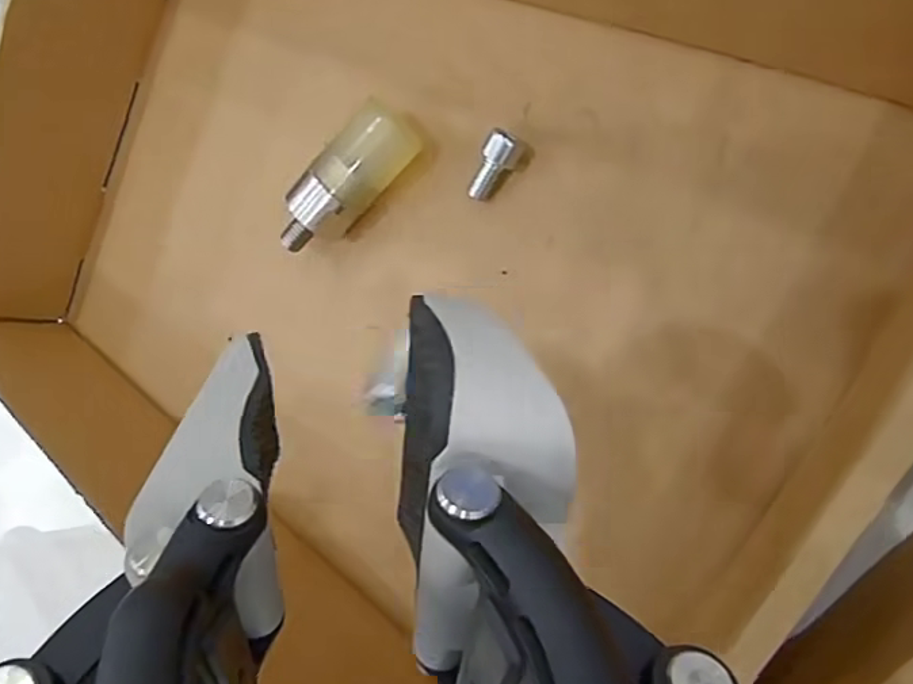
In the actual world, the capped metal cylinder at (354, 169) is how far from the small bolt at (500, 164)? A rough figure will do.
Answer: 5 centimeters
how long the capped metal cylinder at (354, 169) in real life
A rough figure will do.
Answer: 6 centimeters
Does a 1 centimeter opening suffice to grasp the capped metal cylinder at (354, 169) across its width? Write 1 for yes and 0 for no.
Answer: 0
